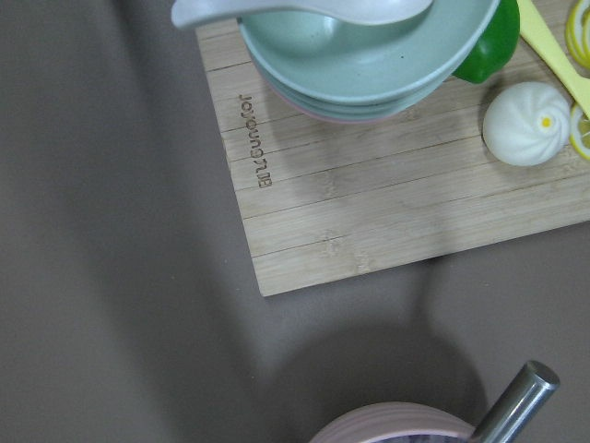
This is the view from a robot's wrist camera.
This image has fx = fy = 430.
Question: Find the distance between the spot at pixel <529, 170> and the camera.
Answer: 33.2cm

Question: Need to know how much deeper the spot at pixel <77, 325> is than the spot at pixel <276, 45>.
Answer: 10.5cm

Question: The spot at pixel <373, 344> is how far from the camera?
Answer: 35.9cm

Question: 70cm — is the spot at pixel <150, 178> closer than that to the camera?
Answer: yes

Question: How far is the spot at pixel <412, 302> from me, looking through this camera?
Answer: 35.6cm

Question: distance from camera to the spot at pixel <489, 29>?
Answer: 27.0cm

Question: Distance of the spot at pixel <373, 344> relative to the spot at pixel <150, 178>?
Answer: 22.8cm

